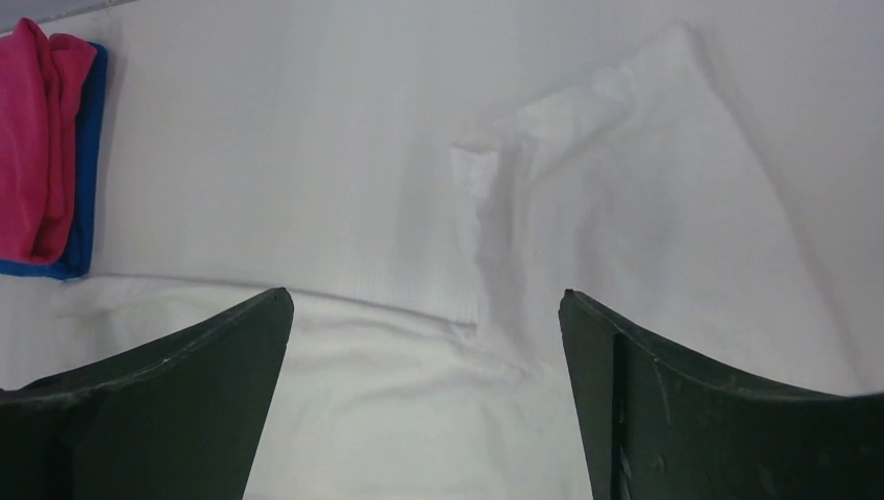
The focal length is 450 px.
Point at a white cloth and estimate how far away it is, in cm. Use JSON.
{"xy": [621, 208], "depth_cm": 23.7}
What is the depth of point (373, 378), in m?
0.29
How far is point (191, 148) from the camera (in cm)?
37.9
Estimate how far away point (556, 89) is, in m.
0.25
